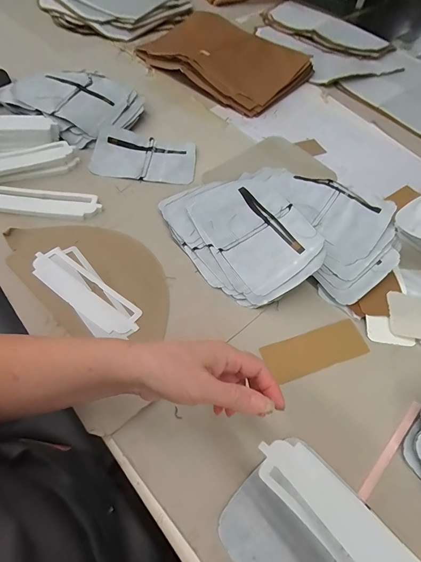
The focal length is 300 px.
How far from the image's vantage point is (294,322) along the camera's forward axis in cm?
42.7

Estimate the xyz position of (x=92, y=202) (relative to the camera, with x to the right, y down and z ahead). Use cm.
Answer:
(-19.8, -13.2, 50.4)

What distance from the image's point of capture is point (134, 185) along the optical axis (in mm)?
549

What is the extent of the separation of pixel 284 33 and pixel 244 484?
3.896 feet

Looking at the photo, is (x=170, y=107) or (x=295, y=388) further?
(x=170, y=107)

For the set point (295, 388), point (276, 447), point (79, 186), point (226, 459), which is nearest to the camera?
point (276, 447)

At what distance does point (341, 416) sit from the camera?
1.211 ft

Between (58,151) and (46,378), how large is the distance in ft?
1.521

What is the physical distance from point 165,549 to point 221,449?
215mm

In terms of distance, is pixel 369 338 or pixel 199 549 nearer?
pixel 199 549

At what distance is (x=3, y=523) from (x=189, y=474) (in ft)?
0.539

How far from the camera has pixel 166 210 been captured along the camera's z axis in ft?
1.649

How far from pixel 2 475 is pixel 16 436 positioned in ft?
0.416

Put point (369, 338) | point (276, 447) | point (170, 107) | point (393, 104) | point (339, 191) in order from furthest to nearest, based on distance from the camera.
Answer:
1. point (393, 104)
2. point (170, 107)
3. point (339, 191)
4. point (369, 338)
5. point (276, 447)

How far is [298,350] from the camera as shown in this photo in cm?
40.7

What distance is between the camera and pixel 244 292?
43.4 centimetres

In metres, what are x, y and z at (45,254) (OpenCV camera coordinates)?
(-0.247, -0.039, 0.449)

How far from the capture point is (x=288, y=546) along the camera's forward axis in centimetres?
29.0

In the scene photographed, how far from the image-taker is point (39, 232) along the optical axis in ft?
1.565

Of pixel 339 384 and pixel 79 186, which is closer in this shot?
pixel 339 384

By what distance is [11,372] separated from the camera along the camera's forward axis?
25.9cm

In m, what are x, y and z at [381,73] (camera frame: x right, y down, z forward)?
(0.460, -0.558, 0.809)

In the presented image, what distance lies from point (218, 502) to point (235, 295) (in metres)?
0.243
